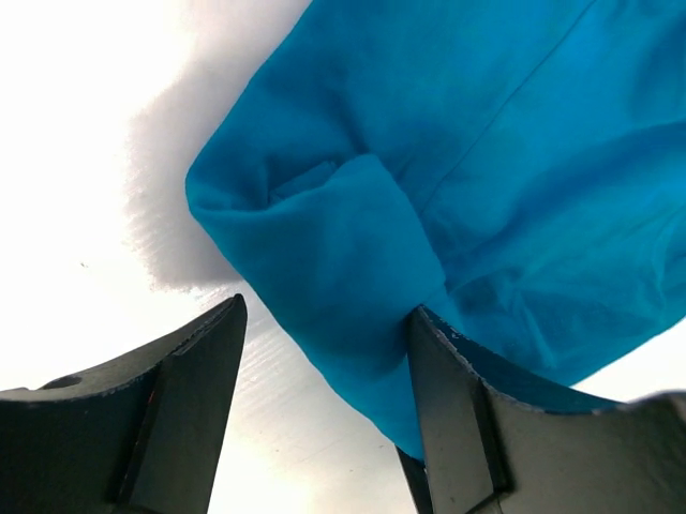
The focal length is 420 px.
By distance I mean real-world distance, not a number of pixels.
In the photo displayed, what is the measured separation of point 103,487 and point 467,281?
14.9 cm

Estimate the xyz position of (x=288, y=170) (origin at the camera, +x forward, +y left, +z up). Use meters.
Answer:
(0.140, 0.017, 0.030)

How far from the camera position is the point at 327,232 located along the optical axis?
0.424 ft

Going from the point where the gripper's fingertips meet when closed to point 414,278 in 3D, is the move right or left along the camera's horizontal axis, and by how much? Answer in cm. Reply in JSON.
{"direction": "right", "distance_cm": 3.1}

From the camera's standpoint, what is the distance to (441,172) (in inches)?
6.38

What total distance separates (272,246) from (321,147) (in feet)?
0.13

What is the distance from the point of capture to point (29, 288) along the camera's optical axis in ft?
0.46

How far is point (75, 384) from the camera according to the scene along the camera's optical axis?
0.07m

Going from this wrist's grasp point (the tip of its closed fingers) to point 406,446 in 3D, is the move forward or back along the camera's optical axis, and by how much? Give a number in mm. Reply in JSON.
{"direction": "forward", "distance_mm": 32}

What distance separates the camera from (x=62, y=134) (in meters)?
0.12

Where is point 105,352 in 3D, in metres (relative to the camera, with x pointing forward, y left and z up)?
(0.159, 0.090, -0.036)

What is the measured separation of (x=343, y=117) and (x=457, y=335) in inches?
3.16

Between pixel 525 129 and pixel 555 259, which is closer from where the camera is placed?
pixel 525 129

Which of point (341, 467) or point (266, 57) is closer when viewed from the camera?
point (266, 57)

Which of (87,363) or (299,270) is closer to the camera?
(299,270)

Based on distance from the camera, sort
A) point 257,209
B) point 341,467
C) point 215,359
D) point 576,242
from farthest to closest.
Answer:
point 341,467, point 576,242, point 257,209, point 215,359

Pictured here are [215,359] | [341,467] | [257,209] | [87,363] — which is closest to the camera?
[215,359]

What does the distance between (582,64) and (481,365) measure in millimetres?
136

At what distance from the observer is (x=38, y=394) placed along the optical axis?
0.205ft

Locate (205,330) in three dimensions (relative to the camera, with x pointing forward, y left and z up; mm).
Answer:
(110, 36, -19)

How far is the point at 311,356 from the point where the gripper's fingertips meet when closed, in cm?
1.7

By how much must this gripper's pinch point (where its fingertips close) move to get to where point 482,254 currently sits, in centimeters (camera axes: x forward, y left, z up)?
(2.9, -6.6, 2.0)

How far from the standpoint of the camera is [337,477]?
233 millimetres

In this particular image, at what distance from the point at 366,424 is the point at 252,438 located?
0.193 feet

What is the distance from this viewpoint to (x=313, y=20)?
12.7 centimetres

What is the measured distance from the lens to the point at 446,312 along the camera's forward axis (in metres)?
0.17

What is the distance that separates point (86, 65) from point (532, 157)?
16.0 centimetres
